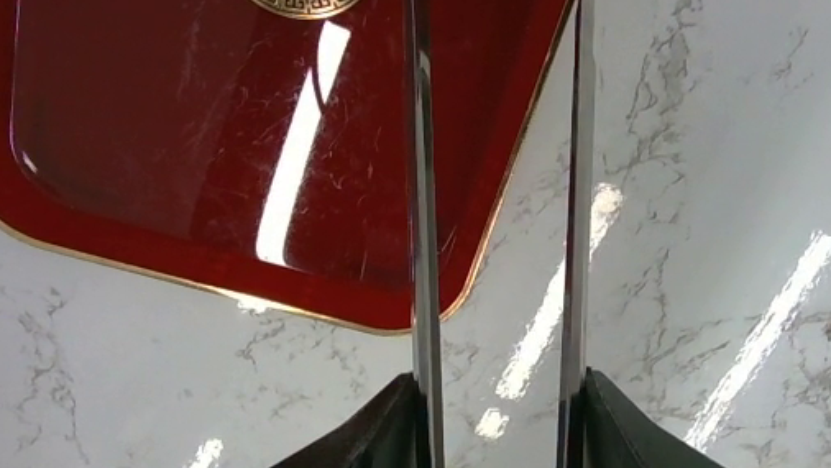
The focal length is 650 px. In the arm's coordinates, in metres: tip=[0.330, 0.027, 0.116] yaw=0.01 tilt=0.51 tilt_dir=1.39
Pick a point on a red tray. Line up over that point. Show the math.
Red tray: pixel (202, 120)
Spot straight below the gripper: (475, 266)
Gap right in the image ≈ -0.089 m
Gap up in the image ≈ 0.051 m
Image right, in the arm's axes = (cos(yaw), sin(yaw)) = (cos(0.01), sin(0.01)) = (1.000, 0.010)
Image up, in the arm's axes = (-sin(yaw), cos(yaw)) = (-0.010, 1.000)
Move = gap right × image right + gap up × image up = -0.089 × (1.000, 0.010) + 0.051 × (-0.010, 1.000) = (-0.090, 0.050) m
Goal = tip + move = (0.330, 0.027) + (-0.090, 0.050) = (0.240, 0.077) m
Length of the move = √((-0.090)² + 0.050²) = 0.103 m
Lined up before moving (within 0.02 m)? 0.103 ≥ 0.02, so no
